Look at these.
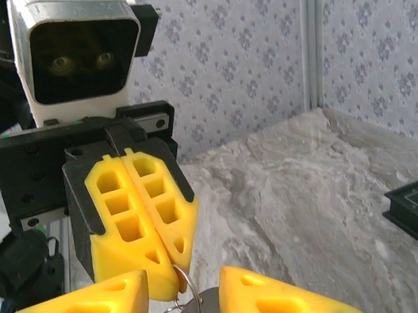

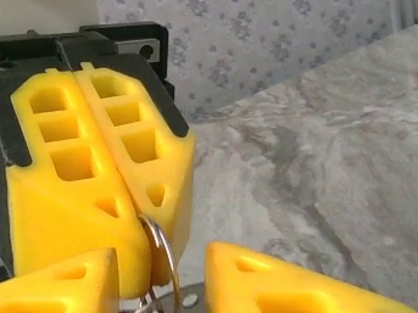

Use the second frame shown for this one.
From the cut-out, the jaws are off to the right as seen in the photo.
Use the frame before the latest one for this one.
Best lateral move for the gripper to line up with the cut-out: left.
